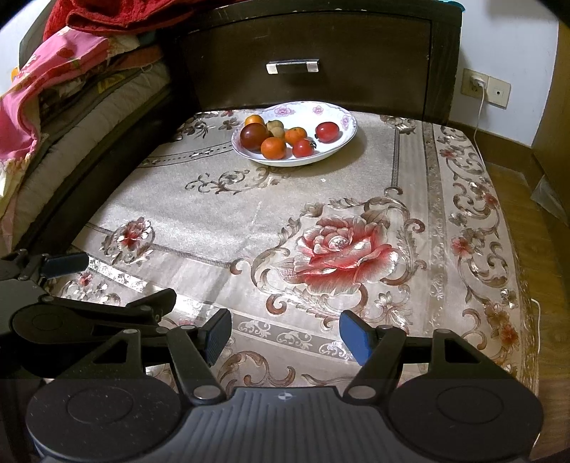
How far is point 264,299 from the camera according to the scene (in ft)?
0.760

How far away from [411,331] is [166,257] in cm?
25.9

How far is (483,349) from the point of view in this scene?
0.528 feet

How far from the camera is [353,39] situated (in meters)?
0.302

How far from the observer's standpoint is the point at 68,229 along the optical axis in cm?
31.1

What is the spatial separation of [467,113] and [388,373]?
88.6 centimetres

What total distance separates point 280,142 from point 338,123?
4.19 inches

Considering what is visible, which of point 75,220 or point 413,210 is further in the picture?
point 75,220

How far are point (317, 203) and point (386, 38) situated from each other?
0.956 ft

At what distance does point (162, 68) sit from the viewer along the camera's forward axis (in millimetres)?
418

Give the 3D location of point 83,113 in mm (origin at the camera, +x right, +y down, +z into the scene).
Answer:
(-339, -228, 297)

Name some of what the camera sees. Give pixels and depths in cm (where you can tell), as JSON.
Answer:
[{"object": "wall socket", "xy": [490, 88]}, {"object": "white floral bowl", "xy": [346, 122], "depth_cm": 35.1}, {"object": "dark red tomato", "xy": [254, 136], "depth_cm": 33.7}]

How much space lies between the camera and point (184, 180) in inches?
14.40

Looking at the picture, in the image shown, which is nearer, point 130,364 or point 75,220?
point 130,364

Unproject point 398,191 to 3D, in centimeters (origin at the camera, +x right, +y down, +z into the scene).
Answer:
(13.0, -6.9, 28.5)

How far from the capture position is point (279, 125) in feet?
1.214

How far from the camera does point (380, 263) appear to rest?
232 millimetres

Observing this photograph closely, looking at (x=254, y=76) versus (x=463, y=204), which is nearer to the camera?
(x=463, y=204)
